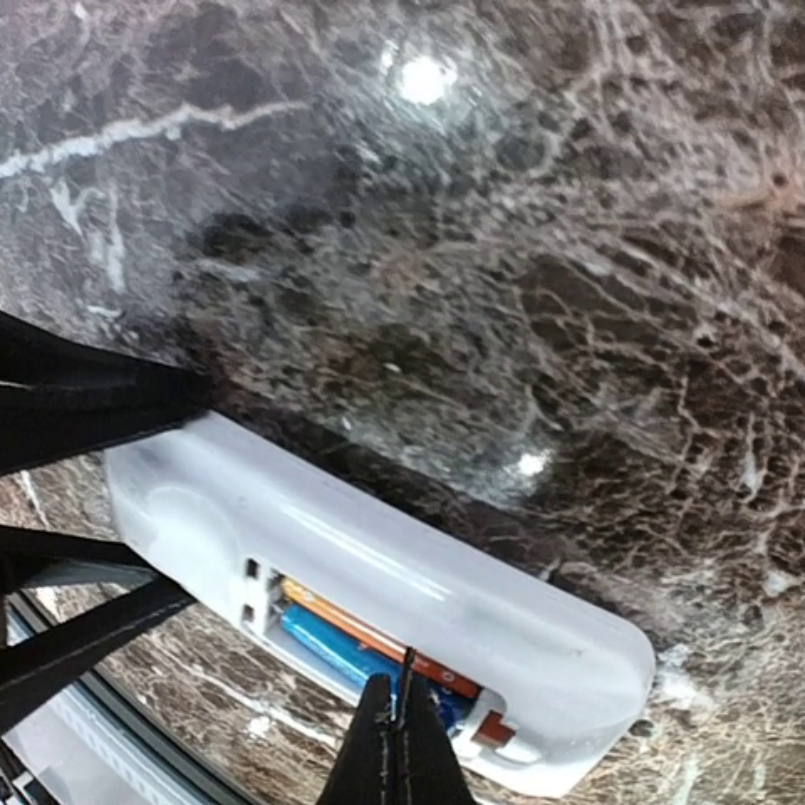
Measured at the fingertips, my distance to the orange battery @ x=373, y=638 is 0.012 meters.
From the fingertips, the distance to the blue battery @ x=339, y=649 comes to 0.017 meters.
